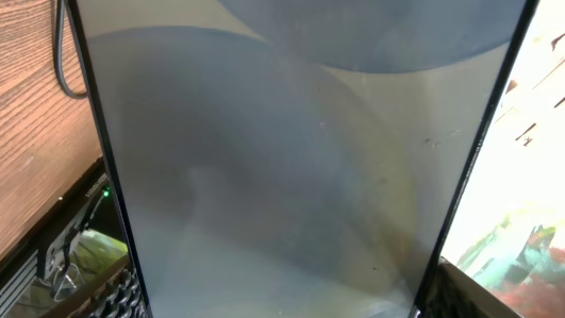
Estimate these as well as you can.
1. What's the depth to the spot at pixel (136,252)?
8.6 centimeters
2. What depth would a depth sensor at the camera report for the spot at pixel (147,268)?
8.9 centimeters
3. Let me know the depth of the spot at pixel (96,305).
7.7 centimeters
4. depth check: the spot at pixel (367,233) beyond the spot at pixel (353,17)?
yep
